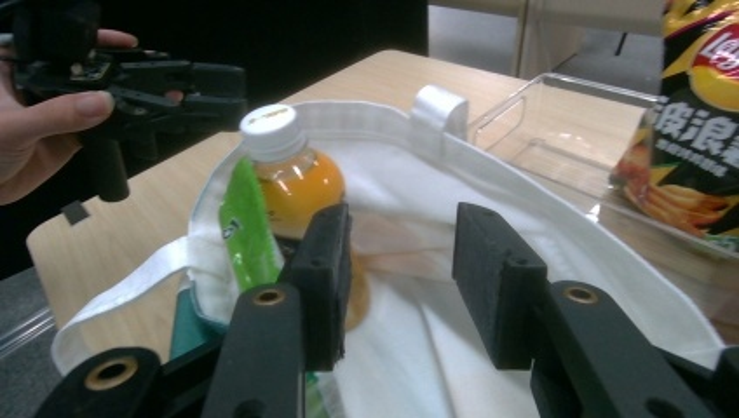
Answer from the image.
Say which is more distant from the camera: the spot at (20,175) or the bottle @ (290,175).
The spot at (20,175).
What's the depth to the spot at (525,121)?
45.2 cm.
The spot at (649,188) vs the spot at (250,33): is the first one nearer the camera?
Yes.
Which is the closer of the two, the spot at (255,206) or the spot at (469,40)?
The spot at (255,206).
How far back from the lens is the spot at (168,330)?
30.8 cm.
